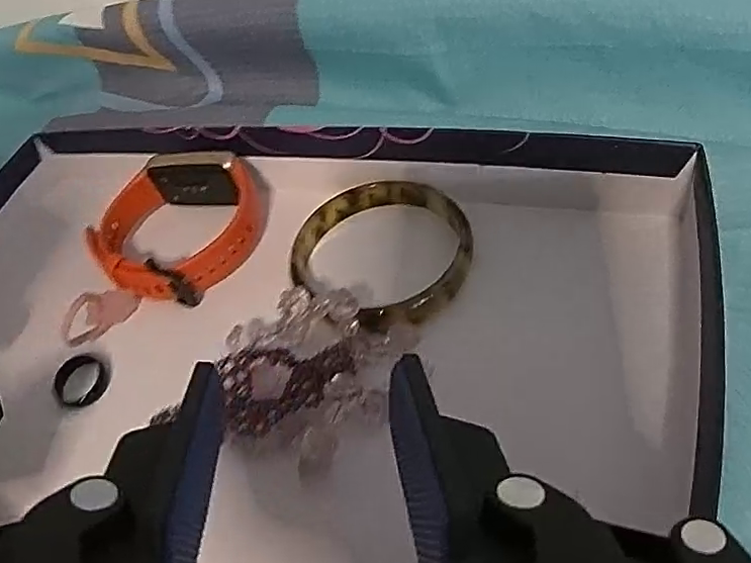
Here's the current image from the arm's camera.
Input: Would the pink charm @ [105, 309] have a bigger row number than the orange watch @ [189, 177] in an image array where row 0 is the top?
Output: yes
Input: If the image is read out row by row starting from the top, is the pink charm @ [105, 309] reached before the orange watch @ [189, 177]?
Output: no
